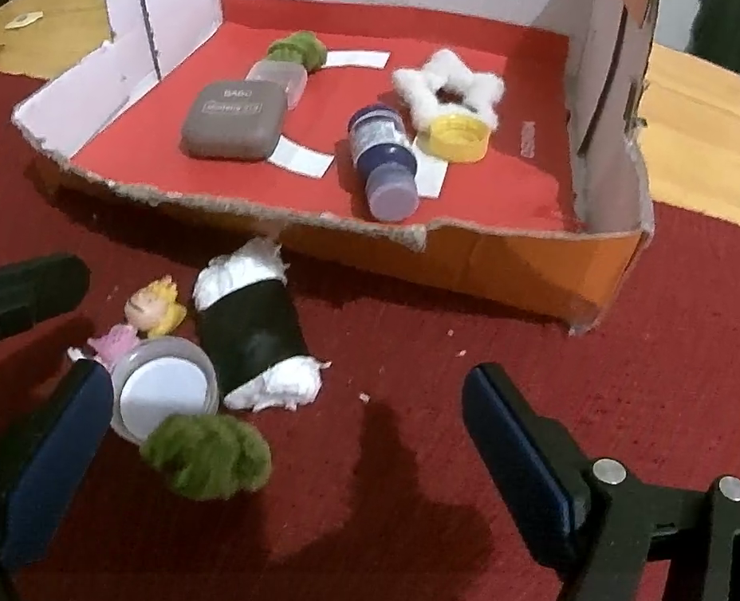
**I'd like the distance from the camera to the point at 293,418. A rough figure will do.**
6 in

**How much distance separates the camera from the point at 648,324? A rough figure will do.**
7 in

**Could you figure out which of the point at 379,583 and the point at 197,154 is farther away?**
the point at 197,154

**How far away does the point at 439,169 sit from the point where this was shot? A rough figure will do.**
9 in

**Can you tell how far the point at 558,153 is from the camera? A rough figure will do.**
9 in

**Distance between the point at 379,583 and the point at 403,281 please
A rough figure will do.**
5 in

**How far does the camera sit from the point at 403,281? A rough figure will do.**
8 in

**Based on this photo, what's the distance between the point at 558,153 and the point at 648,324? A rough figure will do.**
4 in

